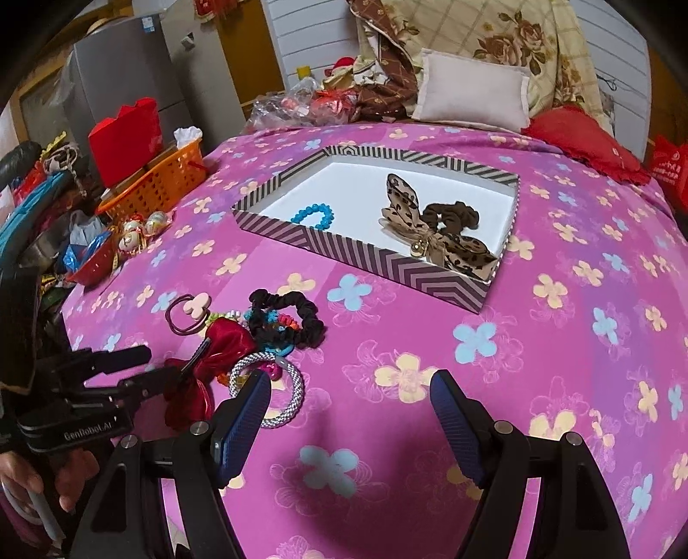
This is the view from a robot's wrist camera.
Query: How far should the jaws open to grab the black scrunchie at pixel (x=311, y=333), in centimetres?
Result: Best guess: 5.8 centimetres.
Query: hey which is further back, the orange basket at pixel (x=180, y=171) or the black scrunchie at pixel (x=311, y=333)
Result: The orange basket is the more distant one.
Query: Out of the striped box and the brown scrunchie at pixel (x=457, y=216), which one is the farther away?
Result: That's the brown scrunchie.
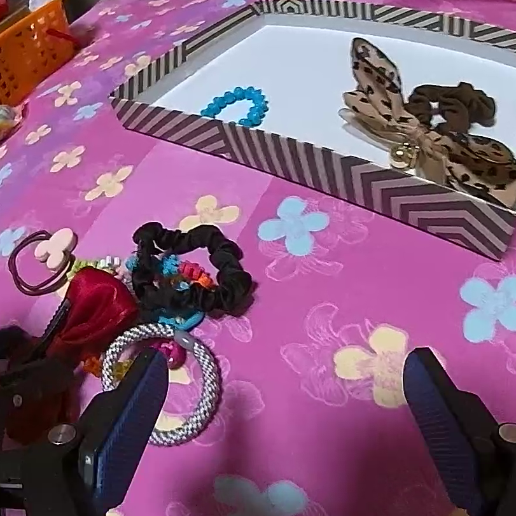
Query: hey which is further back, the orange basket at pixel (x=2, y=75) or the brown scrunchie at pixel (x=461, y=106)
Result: The orange basket is the more distant one.
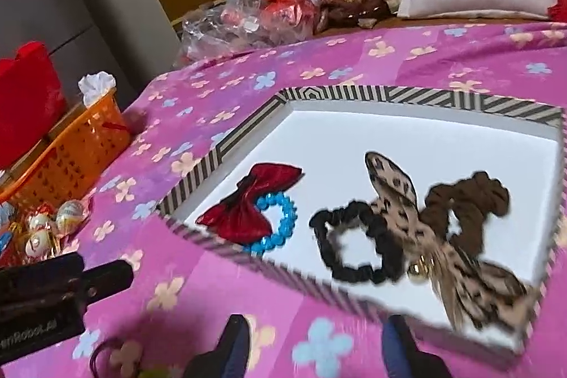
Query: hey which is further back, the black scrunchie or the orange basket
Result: The orange basket is the more distant one.
